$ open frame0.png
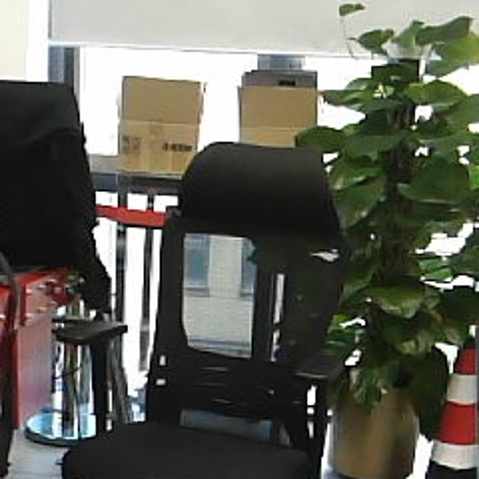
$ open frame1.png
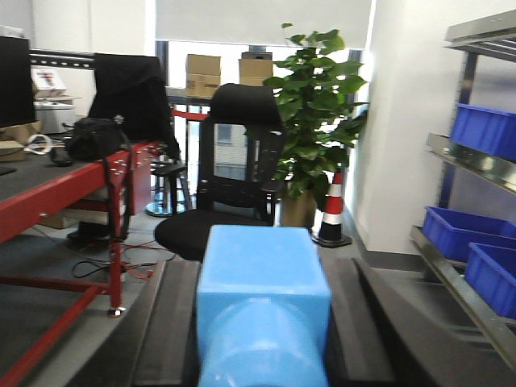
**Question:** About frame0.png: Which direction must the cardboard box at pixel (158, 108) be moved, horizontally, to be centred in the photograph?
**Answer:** right

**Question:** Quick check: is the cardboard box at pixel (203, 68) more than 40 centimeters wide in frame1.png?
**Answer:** nope

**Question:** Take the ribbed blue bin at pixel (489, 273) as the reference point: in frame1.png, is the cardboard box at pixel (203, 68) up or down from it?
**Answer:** up

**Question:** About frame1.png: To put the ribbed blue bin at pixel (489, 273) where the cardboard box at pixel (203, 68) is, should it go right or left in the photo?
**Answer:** left

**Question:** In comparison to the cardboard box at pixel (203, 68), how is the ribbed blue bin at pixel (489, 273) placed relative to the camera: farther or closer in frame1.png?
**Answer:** closer

